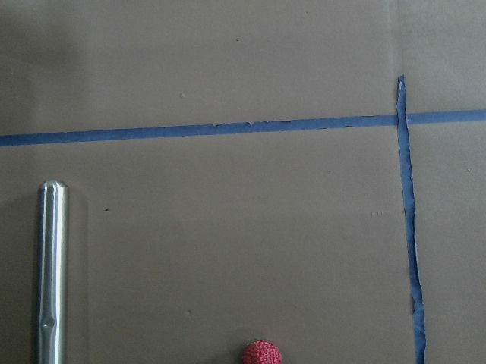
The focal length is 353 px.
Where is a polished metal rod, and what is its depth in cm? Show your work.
Position in the image: (50, 274)
Edges: (37, 272), (65, 272)
Size in the image = 65 - 37 = 28 px
True size ≈ 2.2 cm
Depth = focal length * true size / size in the image = 353 * 2.2 / 28 = 27.7 cm
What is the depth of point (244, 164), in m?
0.311
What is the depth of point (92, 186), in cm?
31.3
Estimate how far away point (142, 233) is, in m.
0.308
